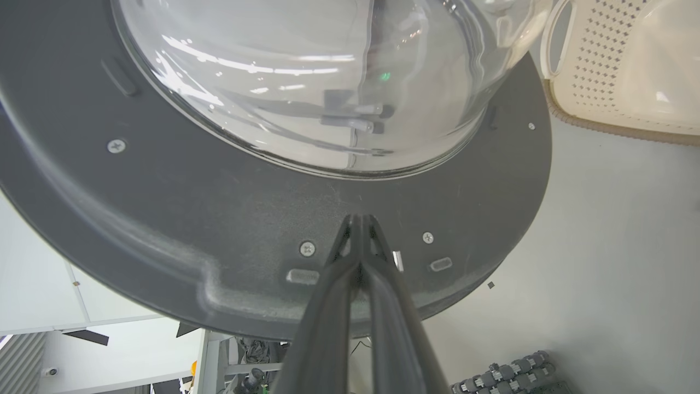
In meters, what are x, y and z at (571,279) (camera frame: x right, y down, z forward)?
(0.412, 0.113, 0.491)

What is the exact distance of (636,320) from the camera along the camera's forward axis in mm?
389

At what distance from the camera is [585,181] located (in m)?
0.472

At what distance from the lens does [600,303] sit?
1.444 feet

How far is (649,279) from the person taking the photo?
1.233 feet

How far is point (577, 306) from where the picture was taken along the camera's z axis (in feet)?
1.562

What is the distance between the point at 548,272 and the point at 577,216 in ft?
0.409

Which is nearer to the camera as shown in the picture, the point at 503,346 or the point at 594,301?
the point at 594,301

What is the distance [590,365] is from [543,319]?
10.7 centimetres

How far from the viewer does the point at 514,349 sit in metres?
0.597

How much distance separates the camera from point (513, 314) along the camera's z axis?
23.95 inches

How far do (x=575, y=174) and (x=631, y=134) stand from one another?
0.340 ft

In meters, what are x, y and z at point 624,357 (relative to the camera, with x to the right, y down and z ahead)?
(0.430, 0.218, 0.398)

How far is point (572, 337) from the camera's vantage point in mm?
478

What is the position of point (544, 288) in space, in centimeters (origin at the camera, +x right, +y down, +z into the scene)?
(39.7, 14.2, 54.1)

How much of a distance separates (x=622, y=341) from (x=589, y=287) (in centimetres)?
9.3

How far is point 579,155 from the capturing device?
48.4 centimetres

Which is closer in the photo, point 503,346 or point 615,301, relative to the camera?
point 615,301

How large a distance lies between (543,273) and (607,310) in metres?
0.126

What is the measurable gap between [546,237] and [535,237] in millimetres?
22
